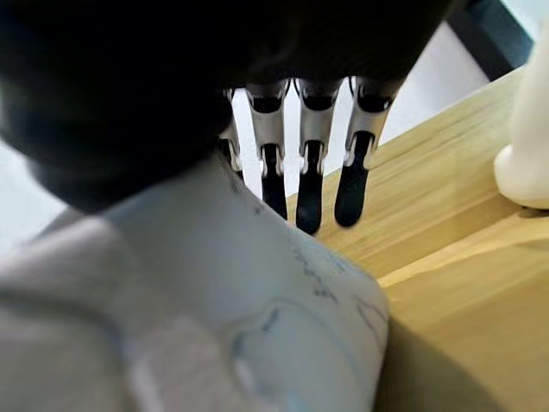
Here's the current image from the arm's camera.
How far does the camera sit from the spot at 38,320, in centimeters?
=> 3.1 centimeters
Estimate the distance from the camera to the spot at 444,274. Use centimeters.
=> 10.9 centimeters
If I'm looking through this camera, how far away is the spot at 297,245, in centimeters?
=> 6.6 centimeters
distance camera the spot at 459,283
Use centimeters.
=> 9.4 centimeters
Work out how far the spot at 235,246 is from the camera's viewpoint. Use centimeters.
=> 5.1 centimeters
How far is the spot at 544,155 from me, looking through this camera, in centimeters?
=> 11.7 centimeters
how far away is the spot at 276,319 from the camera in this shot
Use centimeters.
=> 4.9 centimeters
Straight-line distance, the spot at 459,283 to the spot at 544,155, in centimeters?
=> 7.2 centimeters
